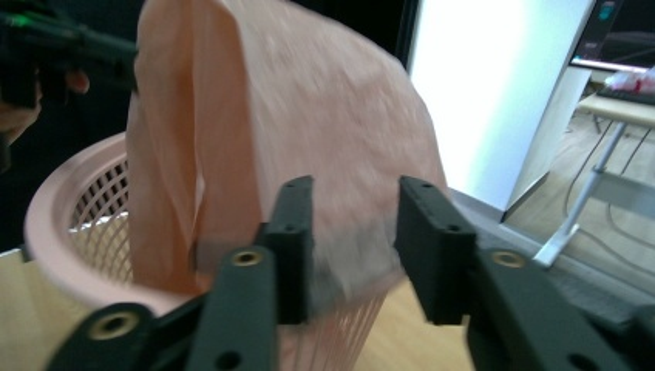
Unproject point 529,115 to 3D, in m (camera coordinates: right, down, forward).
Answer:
(0.936, -0.323, 1.544)

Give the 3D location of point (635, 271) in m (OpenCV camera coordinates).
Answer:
(1.431, 0.400, 1.546)

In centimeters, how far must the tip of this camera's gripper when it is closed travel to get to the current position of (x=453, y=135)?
187.2

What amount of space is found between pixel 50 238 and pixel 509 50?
69.64 inches

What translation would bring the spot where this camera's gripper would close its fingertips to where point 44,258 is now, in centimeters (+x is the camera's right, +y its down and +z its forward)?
(-14.6, 2.9, 4.9)

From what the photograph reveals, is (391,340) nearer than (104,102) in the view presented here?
Yes

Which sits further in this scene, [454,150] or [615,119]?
[454,150]

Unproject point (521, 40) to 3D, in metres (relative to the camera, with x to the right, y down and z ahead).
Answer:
(0.857, -0.634, 1.467)

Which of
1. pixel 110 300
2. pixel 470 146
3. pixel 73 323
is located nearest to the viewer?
pixel 110 300

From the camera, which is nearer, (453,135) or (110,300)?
(110,300)

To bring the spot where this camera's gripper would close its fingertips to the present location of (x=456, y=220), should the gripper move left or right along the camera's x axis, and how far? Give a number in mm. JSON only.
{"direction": "right", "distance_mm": 21}

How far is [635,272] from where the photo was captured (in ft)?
5.027

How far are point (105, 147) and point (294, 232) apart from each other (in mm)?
261

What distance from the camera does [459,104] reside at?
5.747ft

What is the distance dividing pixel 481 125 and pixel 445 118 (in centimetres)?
19.5

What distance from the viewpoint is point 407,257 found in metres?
0.092

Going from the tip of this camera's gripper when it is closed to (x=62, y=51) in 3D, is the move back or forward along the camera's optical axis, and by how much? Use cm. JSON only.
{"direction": "forward", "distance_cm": 7.0}

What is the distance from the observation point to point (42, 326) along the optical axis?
40.6 centimetres

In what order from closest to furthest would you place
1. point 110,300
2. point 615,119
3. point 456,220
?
1. point 456,220
2. point 110,300
3. point 615,119

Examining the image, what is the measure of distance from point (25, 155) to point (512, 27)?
188.5 centimetres

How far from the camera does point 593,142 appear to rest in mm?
3061

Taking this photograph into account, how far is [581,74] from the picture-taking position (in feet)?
5.456

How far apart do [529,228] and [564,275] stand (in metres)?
0.342

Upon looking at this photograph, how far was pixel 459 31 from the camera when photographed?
1625 mm

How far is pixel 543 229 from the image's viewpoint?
5.782 feet

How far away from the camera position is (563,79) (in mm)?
1466

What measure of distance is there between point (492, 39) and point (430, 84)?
14.59 inches
